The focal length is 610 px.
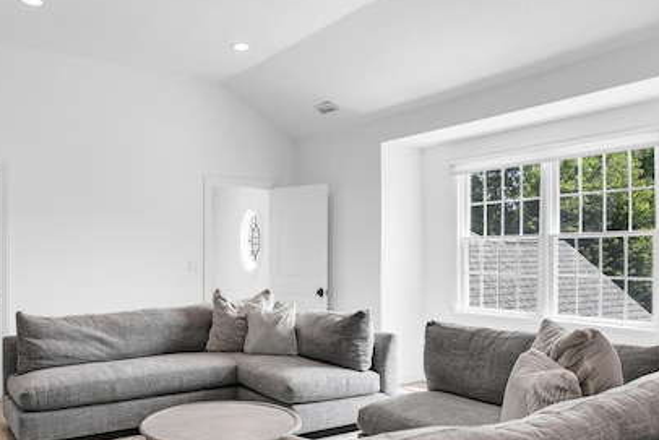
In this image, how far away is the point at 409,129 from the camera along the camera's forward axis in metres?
5.41

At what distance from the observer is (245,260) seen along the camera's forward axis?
6598 millimetres

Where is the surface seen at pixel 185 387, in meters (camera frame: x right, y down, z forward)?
(-0.95, 1.11, 3.93)

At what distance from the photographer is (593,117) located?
179 inches

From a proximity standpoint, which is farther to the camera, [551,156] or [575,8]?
[551,156]

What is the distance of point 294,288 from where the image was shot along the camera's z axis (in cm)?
637

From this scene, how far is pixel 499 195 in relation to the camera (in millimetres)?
5286

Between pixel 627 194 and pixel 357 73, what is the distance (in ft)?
7.40

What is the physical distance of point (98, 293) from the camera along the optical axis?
540 centimetres

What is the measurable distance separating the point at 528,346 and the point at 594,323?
186cm

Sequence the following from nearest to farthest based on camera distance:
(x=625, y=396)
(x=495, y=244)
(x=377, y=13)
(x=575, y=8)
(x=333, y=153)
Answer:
(x=625, y=396) → (x=575, y=8) → (x=377, y=13) → (x=495, y=244) → (x=333, y=153)

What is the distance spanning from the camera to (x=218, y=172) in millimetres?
6208

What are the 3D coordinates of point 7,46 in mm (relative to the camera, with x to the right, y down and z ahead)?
(-2689, -1441, 5103)

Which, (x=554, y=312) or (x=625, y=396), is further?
(x=554, y=312)

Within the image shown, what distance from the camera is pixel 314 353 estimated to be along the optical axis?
4.20 metres

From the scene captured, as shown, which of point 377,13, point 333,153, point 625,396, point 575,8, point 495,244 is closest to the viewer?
point 625,396

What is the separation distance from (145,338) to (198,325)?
17.2 inches

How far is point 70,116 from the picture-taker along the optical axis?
538cm

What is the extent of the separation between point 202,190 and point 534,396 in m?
4.61

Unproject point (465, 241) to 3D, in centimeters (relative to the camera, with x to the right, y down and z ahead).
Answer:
(121, 20, 554)

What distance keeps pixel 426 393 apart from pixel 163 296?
10.9 ft

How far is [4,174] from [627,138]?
479 cm

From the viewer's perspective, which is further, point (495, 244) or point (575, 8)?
point (495, 244)
